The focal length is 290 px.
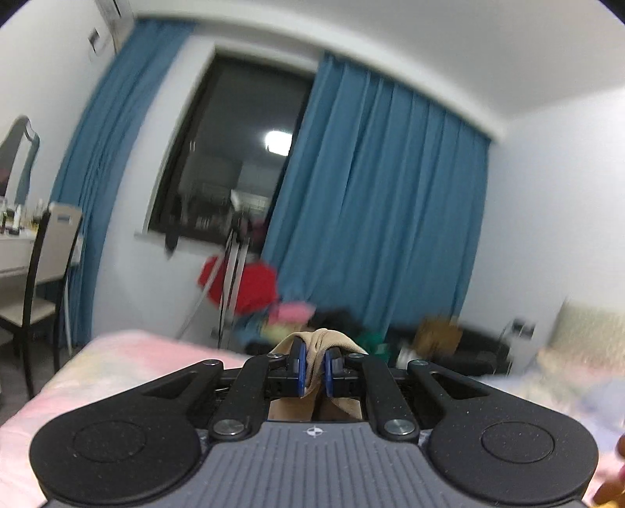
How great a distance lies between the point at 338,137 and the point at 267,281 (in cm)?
105.5

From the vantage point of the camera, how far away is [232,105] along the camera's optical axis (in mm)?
1771

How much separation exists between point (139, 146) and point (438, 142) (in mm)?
2189

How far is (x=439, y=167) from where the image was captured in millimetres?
1991

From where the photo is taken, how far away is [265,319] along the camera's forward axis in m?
1.56

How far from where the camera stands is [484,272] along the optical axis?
79.73 inches

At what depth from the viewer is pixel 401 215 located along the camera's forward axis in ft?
6.41

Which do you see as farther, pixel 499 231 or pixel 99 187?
pixel 499 231

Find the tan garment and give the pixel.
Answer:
(320,344)

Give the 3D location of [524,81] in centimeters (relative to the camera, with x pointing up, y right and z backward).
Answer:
(145.0, 156.8, -139.1)

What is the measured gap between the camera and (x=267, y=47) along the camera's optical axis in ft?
5.43

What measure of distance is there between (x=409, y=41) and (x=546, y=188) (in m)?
1.43

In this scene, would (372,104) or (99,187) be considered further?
(372,104)

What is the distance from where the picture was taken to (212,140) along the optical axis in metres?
1.77

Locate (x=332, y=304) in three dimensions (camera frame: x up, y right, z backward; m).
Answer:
(-0.196, 0.102, -1.881)

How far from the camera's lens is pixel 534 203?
5.297 feet

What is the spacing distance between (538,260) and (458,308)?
79.7cm
